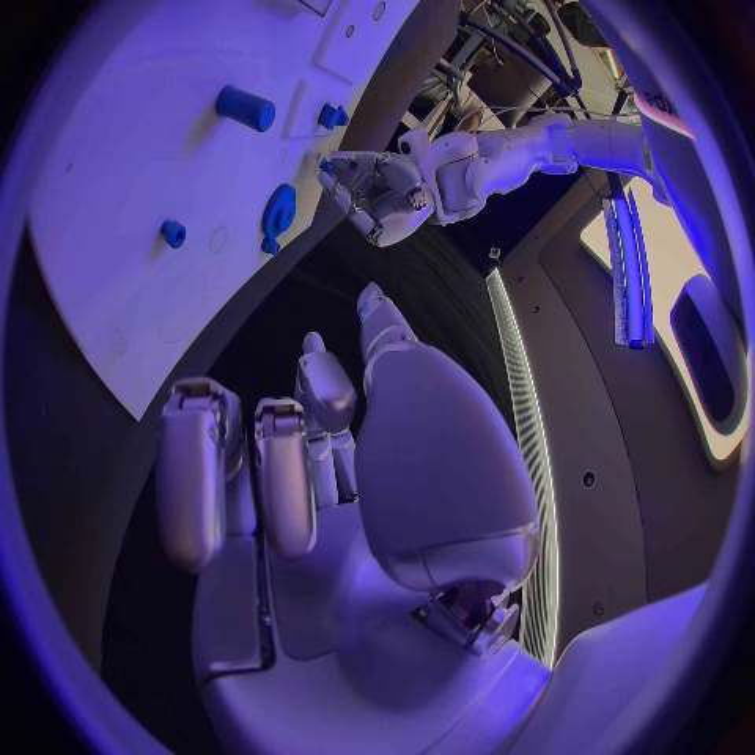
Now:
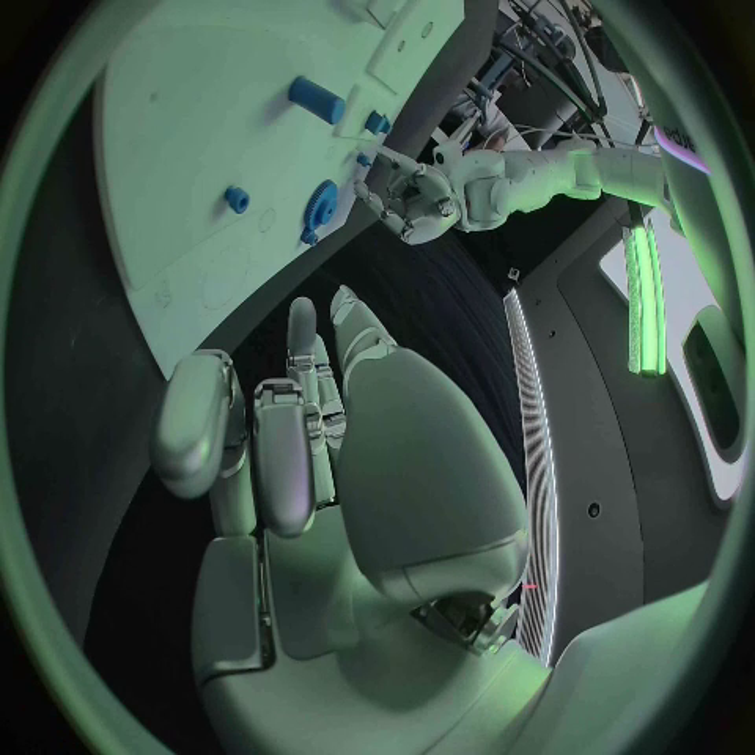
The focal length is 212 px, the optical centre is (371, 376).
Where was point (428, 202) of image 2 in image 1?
[397, 197]
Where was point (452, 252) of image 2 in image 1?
[430, 237]
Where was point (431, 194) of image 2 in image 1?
[400, 186]
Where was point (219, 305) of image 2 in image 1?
[180, 336]
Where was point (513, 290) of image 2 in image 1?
[495, 269]
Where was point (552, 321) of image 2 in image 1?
[536, 297]
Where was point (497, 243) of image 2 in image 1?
[476, 223]
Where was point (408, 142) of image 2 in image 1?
[373, 132]
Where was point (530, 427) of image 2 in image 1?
[520, 406]
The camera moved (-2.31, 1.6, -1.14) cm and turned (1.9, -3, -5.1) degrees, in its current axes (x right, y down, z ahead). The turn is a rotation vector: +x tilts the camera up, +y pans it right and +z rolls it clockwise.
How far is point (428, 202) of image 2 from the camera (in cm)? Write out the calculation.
In image 1: (397, 197)
Lens distortion: too large to triangulate
Estimated depth ≈ 28.1 cm
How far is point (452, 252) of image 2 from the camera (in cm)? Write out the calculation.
In image 1: (430, 237)
Lens distortion: too large to triangulate
Estimated depth ≈ 202.1 cm
